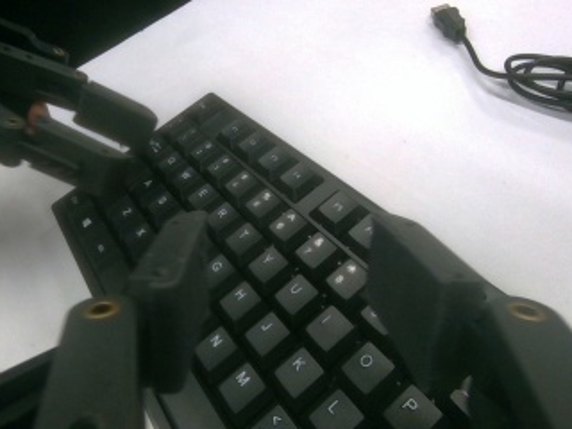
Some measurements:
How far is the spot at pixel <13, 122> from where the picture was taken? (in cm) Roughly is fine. Estimated at 15cm.
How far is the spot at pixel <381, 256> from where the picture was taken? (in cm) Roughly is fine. Estimated at 9cm.
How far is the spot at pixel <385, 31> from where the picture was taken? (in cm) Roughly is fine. Estimated at 30cm.
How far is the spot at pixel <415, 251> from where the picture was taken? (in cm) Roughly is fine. Estimated at 8cm.
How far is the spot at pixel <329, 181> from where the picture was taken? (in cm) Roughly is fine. Estimated at 19cm.
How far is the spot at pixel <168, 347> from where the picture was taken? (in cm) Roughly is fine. Estimated at 7cm.
